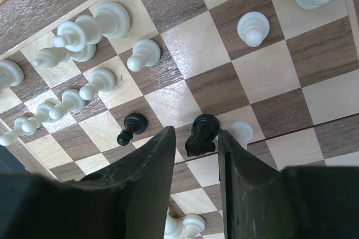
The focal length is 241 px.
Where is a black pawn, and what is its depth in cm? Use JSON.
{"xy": [131, 126], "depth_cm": 15.8}
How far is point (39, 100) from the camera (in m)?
0.172
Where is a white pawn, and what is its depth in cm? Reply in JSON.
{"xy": [242, 132], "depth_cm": 15.0}
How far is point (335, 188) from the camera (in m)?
0.033
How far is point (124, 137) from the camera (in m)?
0.149
